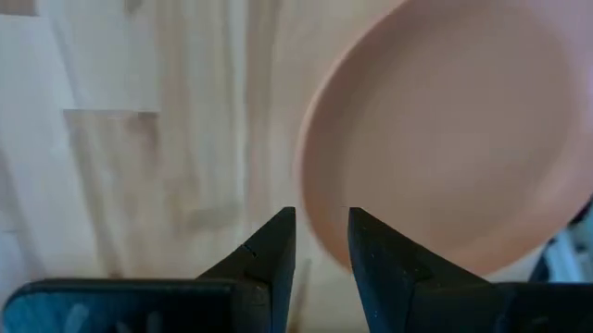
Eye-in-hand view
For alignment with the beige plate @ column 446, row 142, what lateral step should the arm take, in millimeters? 81 millimetres to the right
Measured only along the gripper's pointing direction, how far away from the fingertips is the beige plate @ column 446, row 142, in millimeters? approximately 83 millimetres
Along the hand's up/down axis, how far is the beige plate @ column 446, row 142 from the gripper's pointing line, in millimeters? 8 millimetres up
